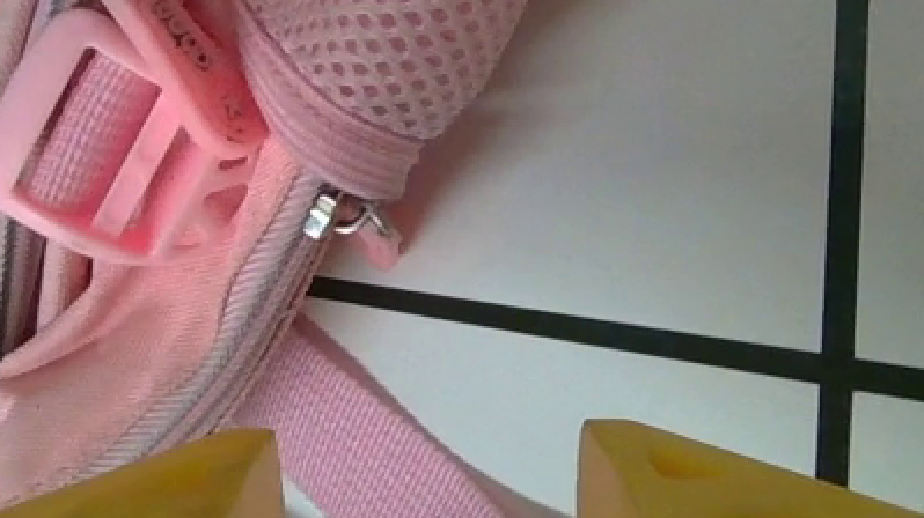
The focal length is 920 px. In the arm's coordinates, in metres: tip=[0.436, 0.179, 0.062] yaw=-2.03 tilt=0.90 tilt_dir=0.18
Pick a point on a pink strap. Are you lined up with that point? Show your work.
Pink strap: at (429, 498)
Going straight down, the gripper lands at: (627, 428)
Offset right in the picture ≈ -0.035 m
Offset up in the picture ≈ -0.013 m
Picture right, in the arm's axes = (cos(yaw), sin(yaw)) = (cos(-2.03), sin(-2.03)) = (-0.443, -0.896)
Picture up, in the arm's axes = (-sin(yaw), cos(yaw)) = (0.896, -0.443)
Move = offset right × picture right + offset up × picture up = -0.035 × (-0.443, -0.896) + (-0.013) × (0.896, -0.443) = (0.004, 0.037) m
Goal = tip + move = (0.436, 0.179) + (0.004, 0.037) = (0.440, 0.216) m
Length of the move = √(0.004² + 0.037²) = 0.037 m
Lined up (within 0.02 m)? 0.037 ≥ 0.02, so no
